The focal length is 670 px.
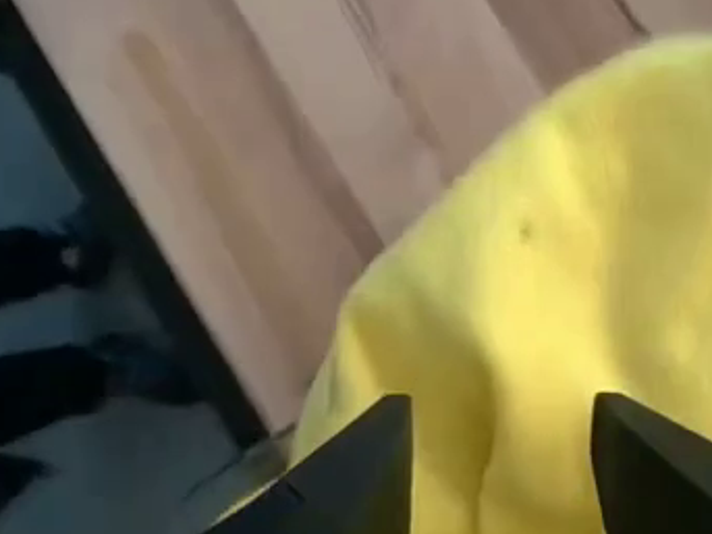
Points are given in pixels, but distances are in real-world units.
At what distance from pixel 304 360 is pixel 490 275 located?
0.177m

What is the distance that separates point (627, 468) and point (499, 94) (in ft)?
0.685

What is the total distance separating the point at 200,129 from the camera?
32.3cm

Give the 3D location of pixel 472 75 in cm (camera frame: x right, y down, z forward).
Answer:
(4.8, -7.7, 27.3)

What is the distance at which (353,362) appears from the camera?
0.164m

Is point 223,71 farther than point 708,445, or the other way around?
point 223,71

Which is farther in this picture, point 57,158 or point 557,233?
point 57,158

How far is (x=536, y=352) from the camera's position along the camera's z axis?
148 millimetres

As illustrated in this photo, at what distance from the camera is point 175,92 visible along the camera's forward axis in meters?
0.326

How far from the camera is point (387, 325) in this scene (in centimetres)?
16.0

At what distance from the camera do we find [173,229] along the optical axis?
33.3cm

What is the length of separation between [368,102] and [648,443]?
0.233 meters

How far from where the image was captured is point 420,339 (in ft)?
0.511

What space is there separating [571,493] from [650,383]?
0.031m

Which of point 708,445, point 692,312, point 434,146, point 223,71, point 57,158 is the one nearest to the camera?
point 708,445

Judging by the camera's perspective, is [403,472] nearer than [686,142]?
Yes

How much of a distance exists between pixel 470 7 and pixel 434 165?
0.063 metres

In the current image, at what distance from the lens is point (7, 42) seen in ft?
1.154

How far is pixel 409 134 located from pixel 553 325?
0.153m

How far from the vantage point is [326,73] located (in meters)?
0.297

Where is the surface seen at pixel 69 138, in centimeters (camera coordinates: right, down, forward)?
(-13.6, -6.1, 35.1)

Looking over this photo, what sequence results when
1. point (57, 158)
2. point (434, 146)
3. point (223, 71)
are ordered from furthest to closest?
point (57, 158)
point (223, 71)
point (434, 146)

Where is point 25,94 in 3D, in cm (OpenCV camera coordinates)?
(-15.8, -8.3, 35.6)
